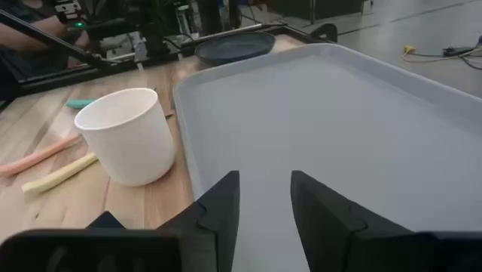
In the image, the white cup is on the left.
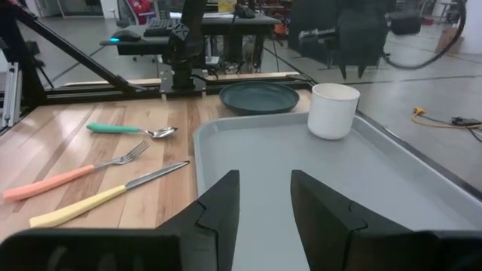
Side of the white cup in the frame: right.
